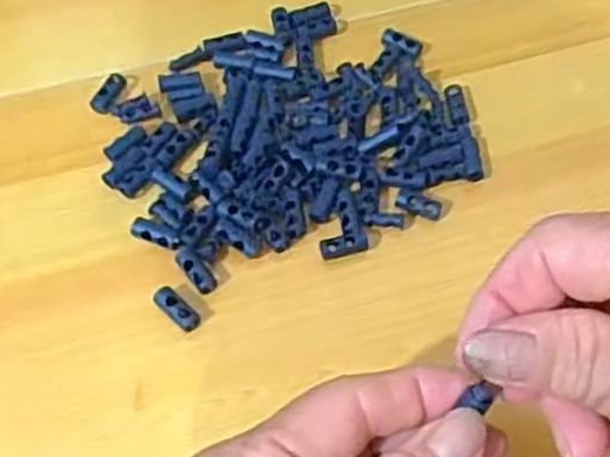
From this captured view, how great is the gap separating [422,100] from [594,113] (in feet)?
0.251

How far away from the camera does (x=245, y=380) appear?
0.291 m

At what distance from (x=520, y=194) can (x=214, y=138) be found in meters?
0.125

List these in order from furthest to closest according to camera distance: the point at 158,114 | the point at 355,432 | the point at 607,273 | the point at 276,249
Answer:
the point at 158,114, the point at 276,249, the point at 355,432, the point at 607,273

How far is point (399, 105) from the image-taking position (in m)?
0.350

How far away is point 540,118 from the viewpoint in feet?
1.168

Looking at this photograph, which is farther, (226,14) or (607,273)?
(226,14)

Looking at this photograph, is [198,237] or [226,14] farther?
[226,14]

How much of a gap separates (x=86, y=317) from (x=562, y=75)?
0.742 feet

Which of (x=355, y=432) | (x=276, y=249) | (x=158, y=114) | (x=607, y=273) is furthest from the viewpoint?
(x=158, y=114)

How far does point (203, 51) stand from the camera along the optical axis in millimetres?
365

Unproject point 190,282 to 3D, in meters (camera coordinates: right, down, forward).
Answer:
(-0.042, 0.020, 0.308)

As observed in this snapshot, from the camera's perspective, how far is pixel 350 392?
0.227 m

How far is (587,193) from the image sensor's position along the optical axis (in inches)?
13.24

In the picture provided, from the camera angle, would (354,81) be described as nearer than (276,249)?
No

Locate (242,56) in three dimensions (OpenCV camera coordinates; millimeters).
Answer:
(-27, -74, 362)

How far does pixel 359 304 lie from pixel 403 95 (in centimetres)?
9.7

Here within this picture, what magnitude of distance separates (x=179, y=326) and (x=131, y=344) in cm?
1.9

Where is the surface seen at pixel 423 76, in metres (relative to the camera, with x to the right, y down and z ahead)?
(0.051, -0.065, 0.357)

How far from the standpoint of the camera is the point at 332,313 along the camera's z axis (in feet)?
1.001

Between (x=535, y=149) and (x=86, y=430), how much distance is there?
8.19 inches

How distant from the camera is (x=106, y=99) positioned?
351mm

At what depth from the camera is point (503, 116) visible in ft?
1.161
